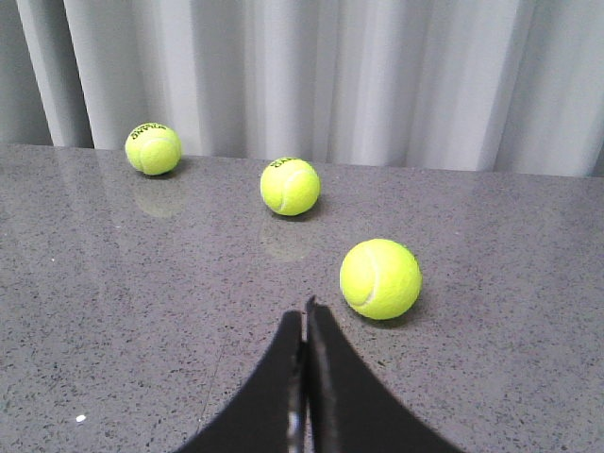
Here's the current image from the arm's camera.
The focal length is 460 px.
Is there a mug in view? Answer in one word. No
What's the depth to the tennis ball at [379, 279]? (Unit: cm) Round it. Roughly 36 centimetres from the viewpoint.
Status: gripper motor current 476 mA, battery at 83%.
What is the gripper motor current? The gripper motor current is 476 mA.
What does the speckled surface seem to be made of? It looks like polished stone, such as granite, or a material made to look like it.
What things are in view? Three tennis balls, a speckled surface, a pale pleated backdrop and a dark gripper.
